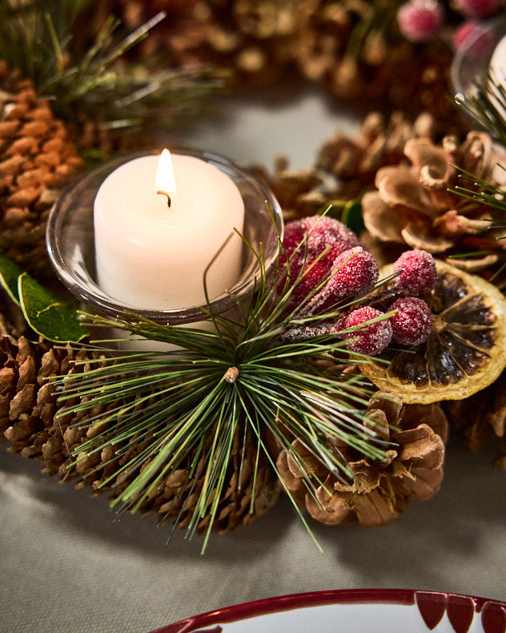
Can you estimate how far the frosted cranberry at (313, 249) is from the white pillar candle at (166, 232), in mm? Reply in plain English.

52 millimetres

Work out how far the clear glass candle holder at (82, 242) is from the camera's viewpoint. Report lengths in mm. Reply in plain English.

It's about 343 millimetres away.

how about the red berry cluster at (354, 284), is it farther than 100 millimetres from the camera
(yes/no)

yes

